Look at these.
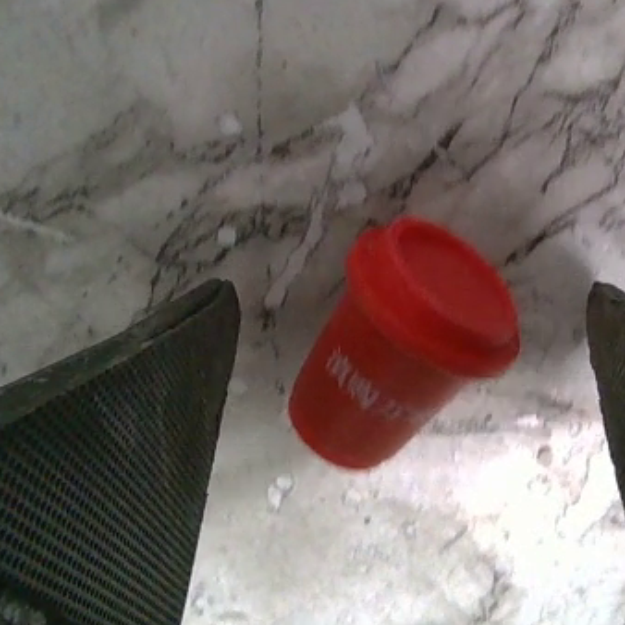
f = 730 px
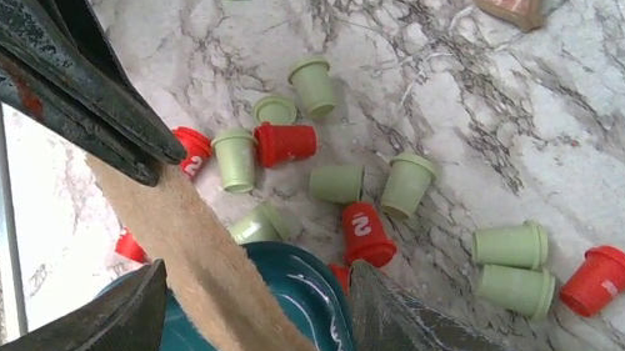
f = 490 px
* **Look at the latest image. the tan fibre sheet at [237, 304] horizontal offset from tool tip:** 2 millimeters to the left.
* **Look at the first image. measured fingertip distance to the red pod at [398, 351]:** 29 millimeters.
